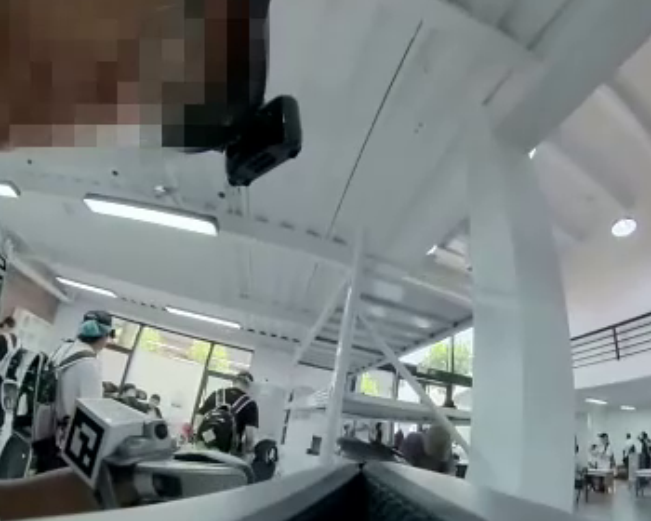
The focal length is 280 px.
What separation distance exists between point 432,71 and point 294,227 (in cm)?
172.0

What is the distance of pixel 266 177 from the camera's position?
2224 millimetres

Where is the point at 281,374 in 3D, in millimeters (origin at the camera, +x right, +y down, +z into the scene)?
(-916, 2227, 5309)

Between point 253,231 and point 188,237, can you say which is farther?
point 188,237

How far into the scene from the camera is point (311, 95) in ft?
5.290

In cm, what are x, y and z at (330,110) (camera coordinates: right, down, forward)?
(1.1, -89.0, 166.6)

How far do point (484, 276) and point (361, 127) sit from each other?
121.3 centimetres

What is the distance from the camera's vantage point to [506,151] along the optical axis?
3.743 ft

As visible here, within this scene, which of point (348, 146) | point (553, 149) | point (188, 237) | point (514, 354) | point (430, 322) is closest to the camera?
point (514, 354)

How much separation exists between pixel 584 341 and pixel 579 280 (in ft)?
4.976

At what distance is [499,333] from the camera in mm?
748

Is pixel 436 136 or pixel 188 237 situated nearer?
pixel 436 136

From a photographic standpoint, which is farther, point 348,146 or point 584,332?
point 584,332

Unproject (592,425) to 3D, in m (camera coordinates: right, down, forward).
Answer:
(5.656, 3.197, 3.712)

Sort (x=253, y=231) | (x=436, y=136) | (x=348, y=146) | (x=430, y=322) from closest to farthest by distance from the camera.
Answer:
(x=430, y=322) → (x=436, y=136) → (x=348, y=146) → (x=253, y=231)

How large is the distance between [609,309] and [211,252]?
752.3cm

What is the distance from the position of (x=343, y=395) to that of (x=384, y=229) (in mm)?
1874

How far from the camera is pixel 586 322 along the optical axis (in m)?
4.700

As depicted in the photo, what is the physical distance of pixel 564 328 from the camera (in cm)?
70.7

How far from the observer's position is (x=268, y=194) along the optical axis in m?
2.380

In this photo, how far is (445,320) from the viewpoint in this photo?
1.243m

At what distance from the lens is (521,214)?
927 mm

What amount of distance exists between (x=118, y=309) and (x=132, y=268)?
217.7 cm
